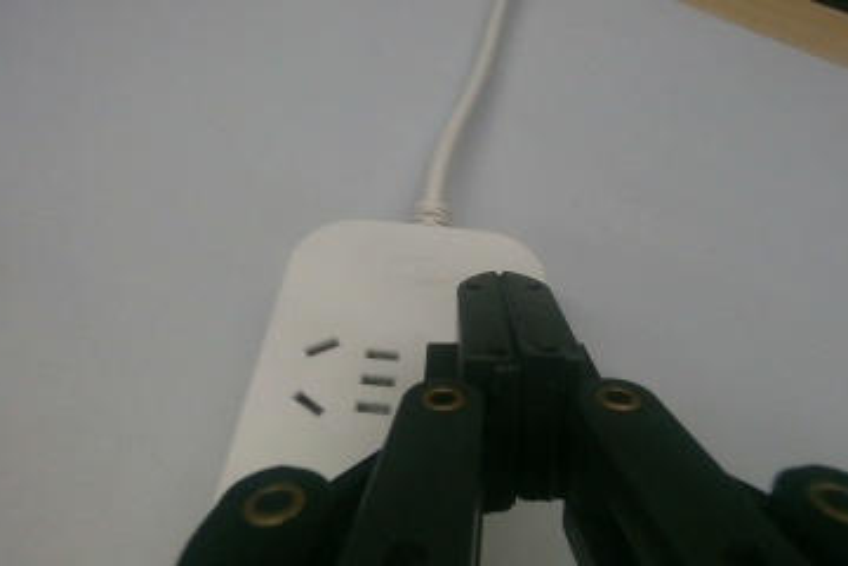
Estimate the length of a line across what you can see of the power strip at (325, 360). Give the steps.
True size ≈ 8.3 cm
Endpoints: (225, 466), (451, 230)
Size in pixels = √((451 − 225)² + (466 − 230)²) = 327 px
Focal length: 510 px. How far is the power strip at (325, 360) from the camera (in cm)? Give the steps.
Distance from the camera = focal length × true size ÷ size in pixels = 510 × 8.3 ÷ 327 = 12.9 cm
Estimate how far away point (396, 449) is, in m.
0.061
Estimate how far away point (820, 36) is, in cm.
29.1
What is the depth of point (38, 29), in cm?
23.5
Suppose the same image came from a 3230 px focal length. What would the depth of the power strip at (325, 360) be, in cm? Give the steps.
Distance from the camera = focal length × true size ÷ size in pixels = 3230 × 8.3 ÷ 327 = 82.0 cm
